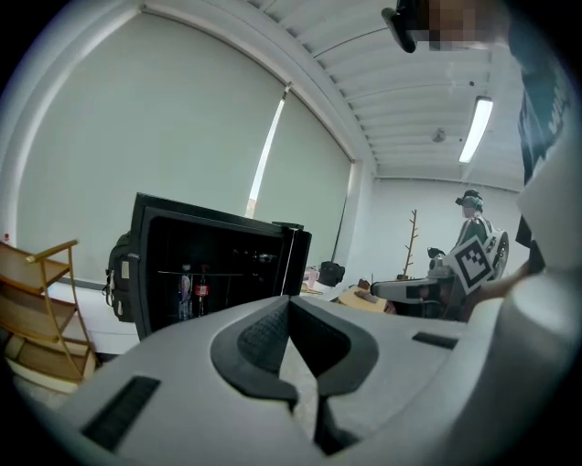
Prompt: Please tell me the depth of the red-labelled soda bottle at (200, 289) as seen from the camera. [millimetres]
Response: ~470 mm

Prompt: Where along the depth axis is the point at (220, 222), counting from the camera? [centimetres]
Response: ~26.9 cm

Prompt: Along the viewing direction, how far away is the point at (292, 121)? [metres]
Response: ~1.219 m

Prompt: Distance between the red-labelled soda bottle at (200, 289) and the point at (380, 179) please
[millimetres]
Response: ~3822 mm

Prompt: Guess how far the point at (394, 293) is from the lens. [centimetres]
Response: ~17.4 cm

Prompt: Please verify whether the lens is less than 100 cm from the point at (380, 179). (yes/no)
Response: No

